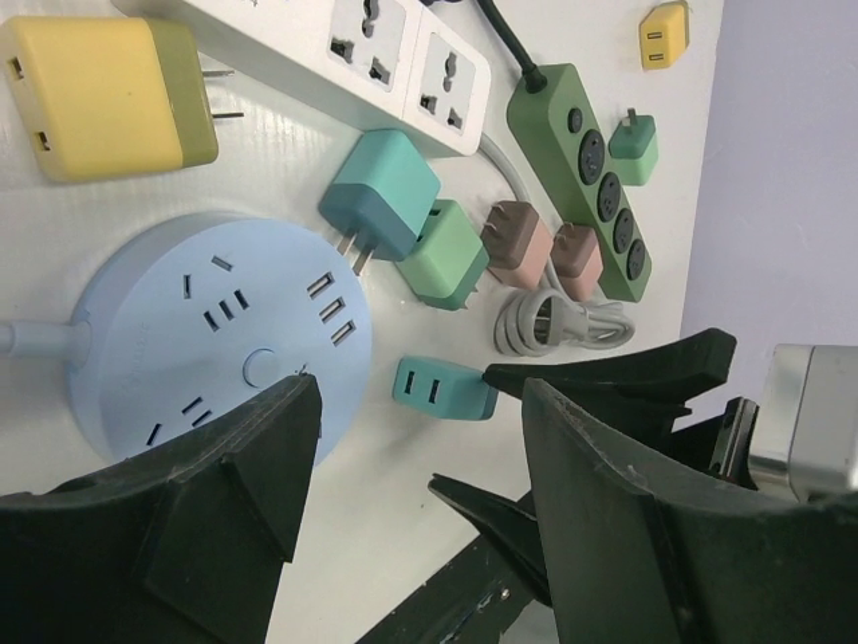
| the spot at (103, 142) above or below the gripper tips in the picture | above |
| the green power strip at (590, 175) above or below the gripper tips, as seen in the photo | above |
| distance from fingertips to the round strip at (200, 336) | 0.075 m |
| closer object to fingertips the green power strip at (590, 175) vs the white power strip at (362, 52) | the white power strip |
